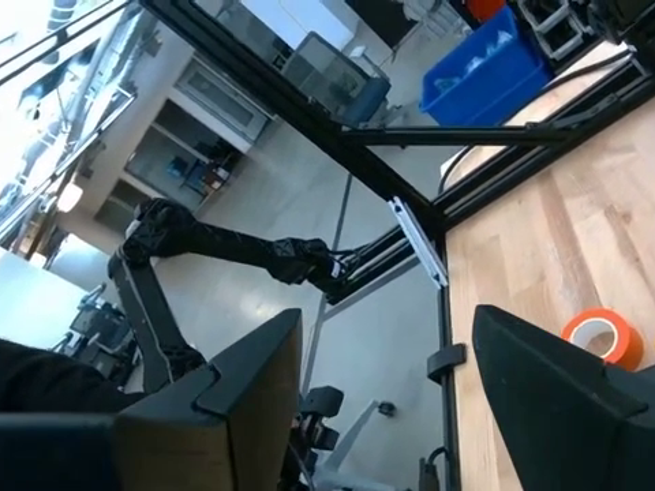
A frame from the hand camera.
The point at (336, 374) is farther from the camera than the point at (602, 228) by 1.8 m.
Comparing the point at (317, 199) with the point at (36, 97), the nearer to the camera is the point at (317, 199).
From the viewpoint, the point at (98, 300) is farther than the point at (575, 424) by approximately 5.1 m.
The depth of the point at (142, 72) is 5.1 m.
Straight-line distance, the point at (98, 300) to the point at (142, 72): 2.7 m.
